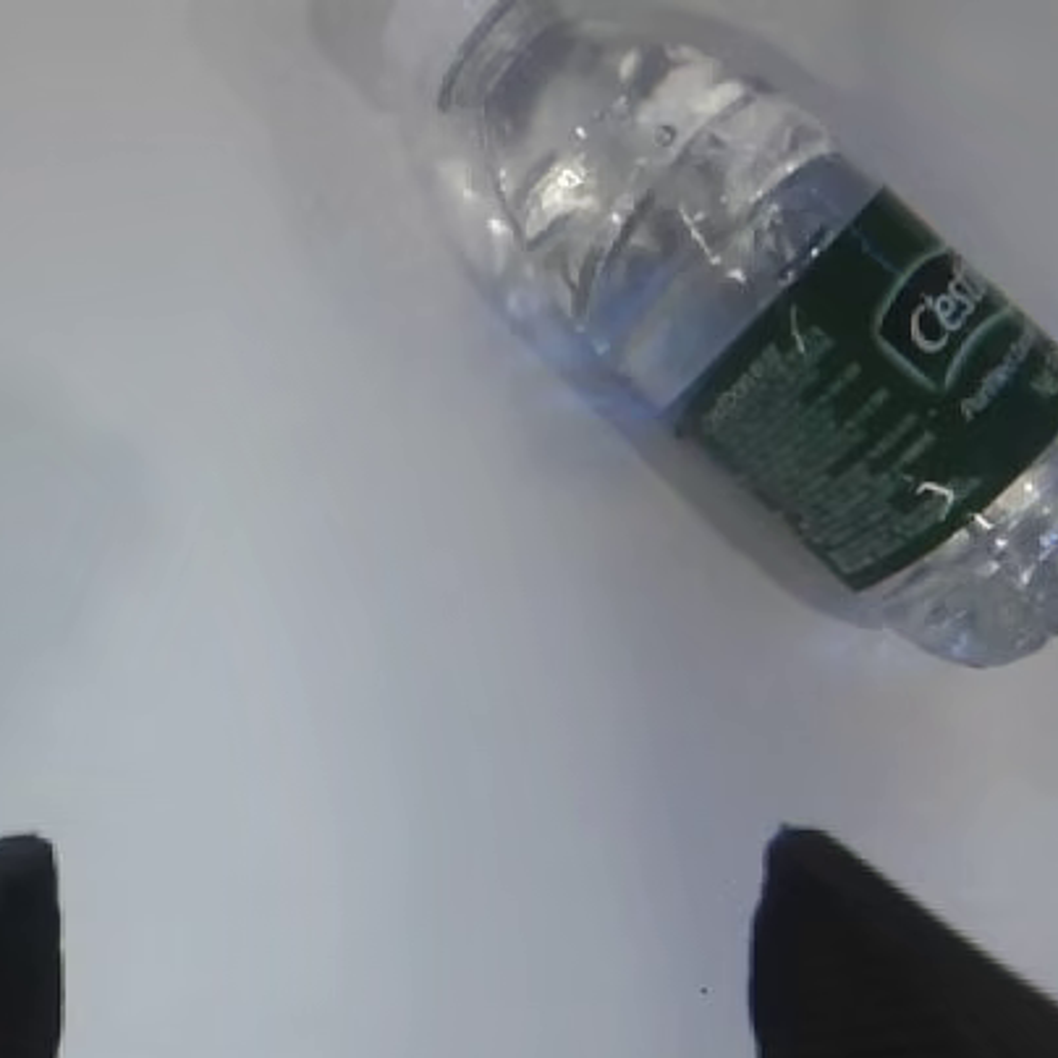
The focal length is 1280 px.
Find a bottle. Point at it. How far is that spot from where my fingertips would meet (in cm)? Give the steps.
Where the fingertips would meet: pixel (404, 925), depth ≈ 12.0 cm
Bottle: pixel (800, 326), depth ≈ 23.3 cm
Ahead = object depth - fingertip depth = 23.3 - 12.0 = 11.3 cm
Right of the fingertips ≈ 7.4 cm
Down from the fingertips ≈ -7.9 cm
Total distance = √(ahead² + right² + down²) = √(11.3² + 7.4² + (-7.9)²) = 15.6 cm
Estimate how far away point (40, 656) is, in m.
0.29
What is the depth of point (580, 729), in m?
0.29
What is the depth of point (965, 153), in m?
0.29
